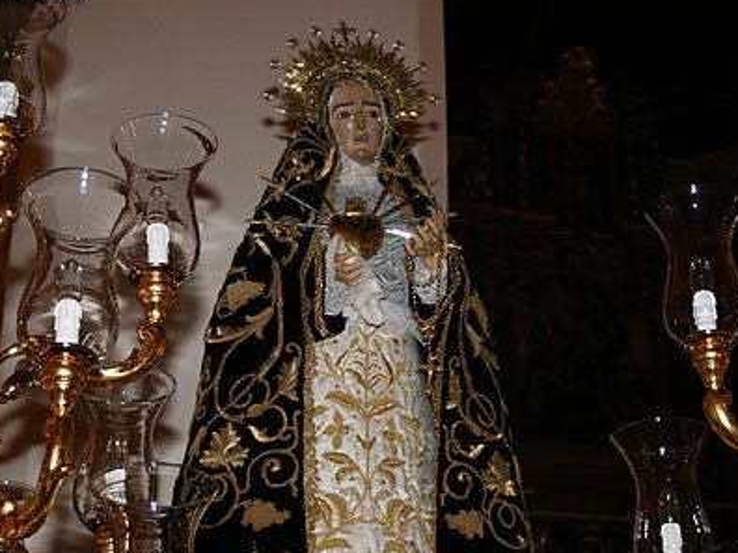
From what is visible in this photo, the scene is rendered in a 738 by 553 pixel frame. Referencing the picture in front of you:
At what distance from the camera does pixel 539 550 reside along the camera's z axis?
4.90 metres

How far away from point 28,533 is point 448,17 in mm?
4872

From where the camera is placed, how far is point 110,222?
9.35 feet

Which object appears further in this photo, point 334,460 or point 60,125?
point 60,125

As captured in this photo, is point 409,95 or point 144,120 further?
point 409,95

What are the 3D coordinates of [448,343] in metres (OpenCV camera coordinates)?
(0.21, 0.18, 3.71)

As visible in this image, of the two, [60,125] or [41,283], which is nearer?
[41,283]

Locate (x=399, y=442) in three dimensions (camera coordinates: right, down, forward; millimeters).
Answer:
(75, 406, 3376)

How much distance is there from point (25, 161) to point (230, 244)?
2.44 feet

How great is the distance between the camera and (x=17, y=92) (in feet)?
9.71

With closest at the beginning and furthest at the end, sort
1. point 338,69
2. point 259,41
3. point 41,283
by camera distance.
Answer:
1. point 41,283
2. point 338,69
3. point 259,41

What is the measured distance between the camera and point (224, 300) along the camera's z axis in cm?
376

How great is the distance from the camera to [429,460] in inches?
135

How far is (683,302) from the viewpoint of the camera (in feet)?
9.54

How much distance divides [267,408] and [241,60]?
178 cm

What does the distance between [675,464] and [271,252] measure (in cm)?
136

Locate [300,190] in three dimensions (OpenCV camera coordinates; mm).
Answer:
(-195, -245, 4000)

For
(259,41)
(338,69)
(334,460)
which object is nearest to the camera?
(334,460)

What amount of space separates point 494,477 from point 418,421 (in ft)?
0.84

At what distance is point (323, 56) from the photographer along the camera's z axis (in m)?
4.22

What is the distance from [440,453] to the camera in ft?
11.4

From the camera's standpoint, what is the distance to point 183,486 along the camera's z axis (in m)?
3.35

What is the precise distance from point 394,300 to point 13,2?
120 centimetres
